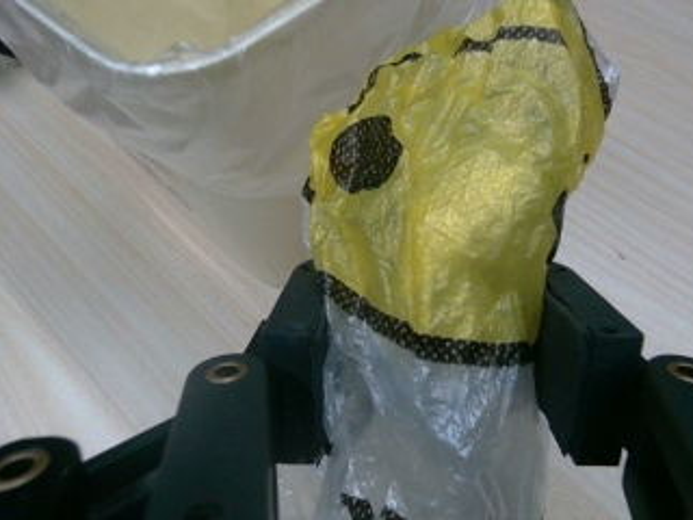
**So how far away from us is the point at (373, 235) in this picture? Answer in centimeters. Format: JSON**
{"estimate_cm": 8.2}

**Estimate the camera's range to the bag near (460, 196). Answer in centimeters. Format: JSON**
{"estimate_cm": 7.5}

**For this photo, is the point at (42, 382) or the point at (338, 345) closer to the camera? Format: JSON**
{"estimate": "point at (338, 345)"}

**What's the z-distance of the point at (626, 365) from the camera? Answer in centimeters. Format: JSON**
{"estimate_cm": 6.8}

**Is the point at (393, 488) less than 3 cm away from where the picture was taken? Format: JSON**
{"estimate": false}

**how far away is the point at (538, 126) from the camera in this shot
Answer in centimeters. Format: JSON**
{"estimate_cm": 7.4}

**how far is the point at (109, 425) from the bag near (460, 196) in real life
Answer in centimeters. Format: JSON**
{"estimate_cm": 20.8}

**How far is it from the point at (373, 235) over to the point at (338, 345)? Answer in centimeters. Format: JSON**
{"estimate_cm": 2.0}

